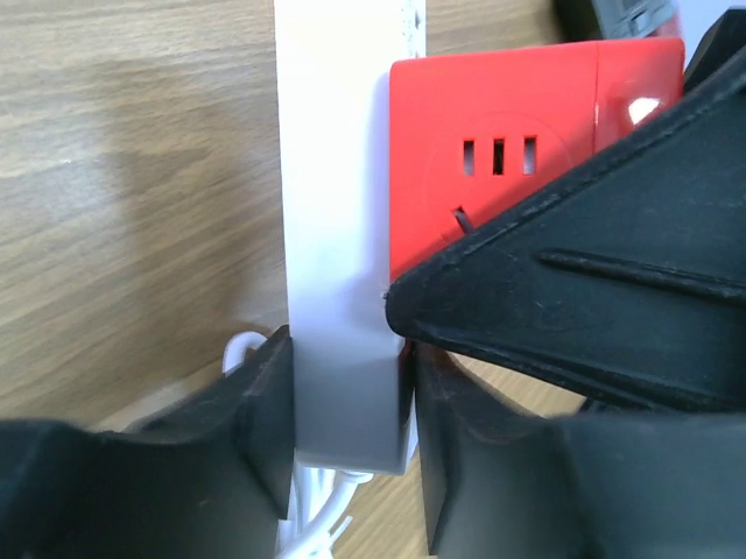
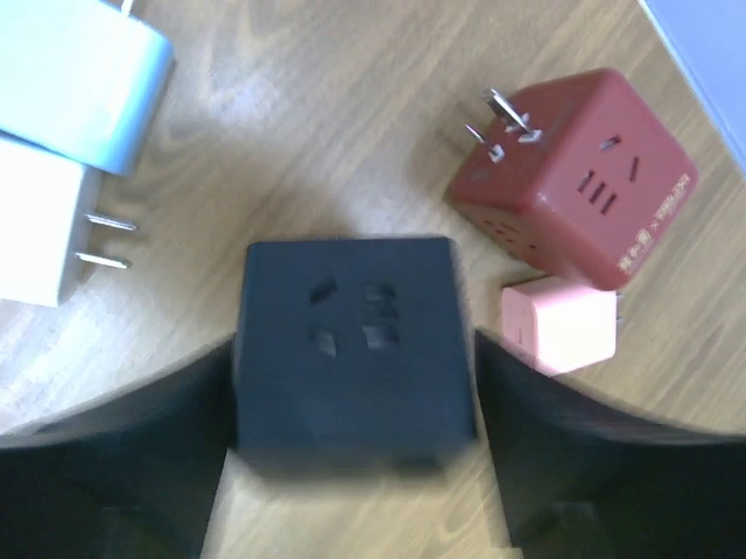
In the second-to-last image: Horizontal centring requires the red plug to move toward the left.
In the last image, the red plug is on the right.
